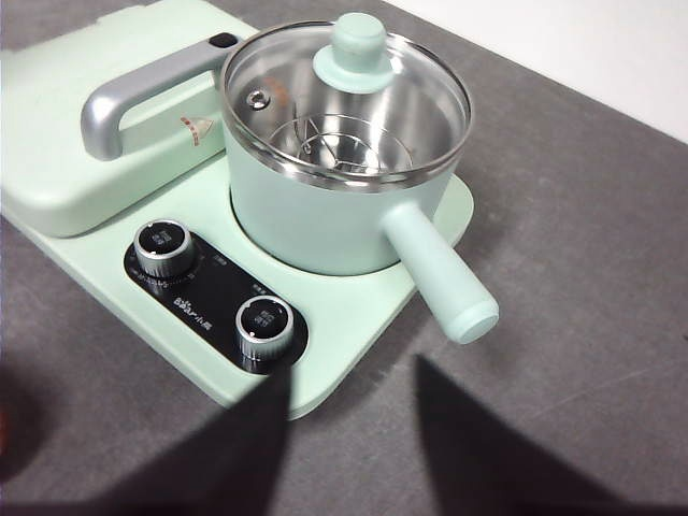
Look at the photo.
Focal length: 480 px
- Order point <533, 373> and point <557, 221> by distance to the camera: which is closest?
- Pretty sure it's point <533, 373>.
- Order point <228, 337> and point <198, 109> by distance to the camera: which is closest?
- Pretty sure it's point <228, 337>.
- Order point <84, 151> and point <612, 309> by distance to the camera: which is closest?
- Pretty sure it's point <84, 151>.
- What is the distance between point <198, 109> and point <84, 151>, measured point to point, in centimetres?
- It comes to 8.2cm.
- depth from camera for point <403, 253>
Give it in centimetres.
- Point <403, 253> sits about 28.0cm away.
